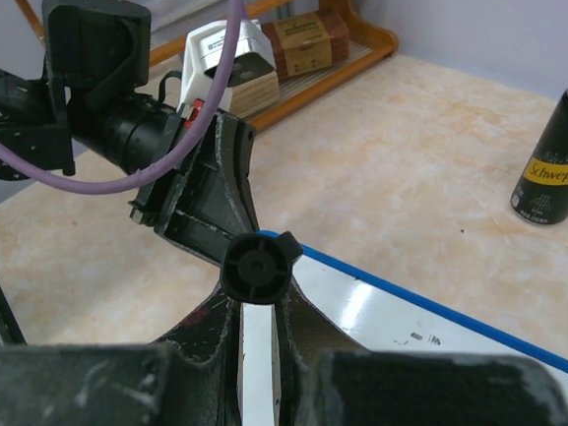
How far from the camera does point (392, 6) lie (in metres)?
0.647

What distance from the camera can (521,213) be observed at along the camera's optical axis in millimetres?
414

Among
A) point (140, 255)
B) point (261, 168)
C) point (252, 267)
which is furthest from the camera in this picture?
point (261, 168)

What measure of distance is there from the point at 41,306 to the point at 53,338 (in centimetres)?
5.3

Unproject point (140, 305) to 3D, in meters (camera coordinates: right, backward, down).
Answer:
(-0.159, -0.418, 0.102)

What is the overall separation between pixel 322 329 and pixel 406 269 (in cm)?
33.5

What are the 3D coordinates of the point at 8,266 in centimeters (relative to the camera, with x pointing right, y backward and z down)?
(-35.9, -48.5, 6.9)

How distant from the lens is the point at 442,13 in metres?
0.594

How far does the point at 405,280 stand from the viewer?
1.292 feet

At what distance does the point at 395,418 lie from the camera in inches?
1.24

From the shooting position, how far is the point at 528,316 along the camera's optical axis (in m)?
0.353

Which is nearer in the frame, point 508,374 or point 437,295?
point 508,374

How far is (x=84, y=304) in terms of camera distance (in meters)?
0.429

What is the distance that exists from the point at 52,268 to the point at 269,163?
31.2cm

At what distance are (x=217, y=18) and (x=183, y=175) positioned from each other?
0.398m

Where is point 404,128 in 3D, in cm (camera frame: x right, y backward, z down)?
(16.9, -54.9, -11.9)

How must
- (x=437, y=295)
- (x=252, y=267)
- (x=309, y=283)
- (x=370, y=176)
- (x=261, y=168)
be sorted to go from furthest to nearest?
(x=261, y=168), (x=370, y=176), (x=437, y=295), (x=309, y=283), (x=252, y=267)

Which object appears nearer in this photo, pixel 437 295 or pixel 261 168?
pixel 437 295

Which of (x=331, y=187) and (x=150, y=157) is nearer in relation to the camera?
(x=150, y=157)

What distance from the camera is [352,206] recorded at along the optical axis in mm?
469

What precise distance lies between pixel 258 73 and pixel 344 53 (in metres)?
0.407

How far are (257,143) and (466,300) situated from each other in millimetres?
350

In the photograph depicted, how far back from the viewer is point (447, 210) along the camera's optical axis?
17.49 inches
